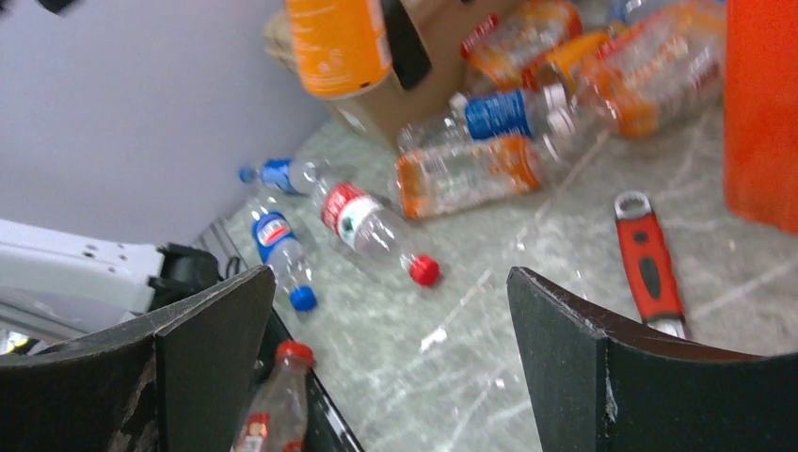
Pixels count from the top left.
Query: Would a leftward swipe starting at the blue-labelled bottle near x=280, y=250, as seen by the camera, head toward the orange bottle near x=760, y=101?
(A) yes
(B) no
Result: (B) no
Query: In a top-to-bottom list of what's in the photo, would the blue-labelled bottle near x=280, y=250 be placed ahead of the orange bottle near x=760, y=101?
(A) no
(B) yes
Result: (A) no
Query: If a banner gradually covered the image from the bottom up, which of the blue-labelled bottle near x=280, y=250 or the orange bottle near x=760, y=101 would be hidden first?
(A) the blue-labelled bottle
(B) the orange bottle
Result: (A) the blue-labelled bottle
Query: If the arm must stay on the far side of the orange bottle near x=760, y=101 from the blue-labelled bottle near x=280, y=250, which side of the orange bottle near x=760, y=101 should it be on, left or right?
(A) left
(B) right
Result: (B) right
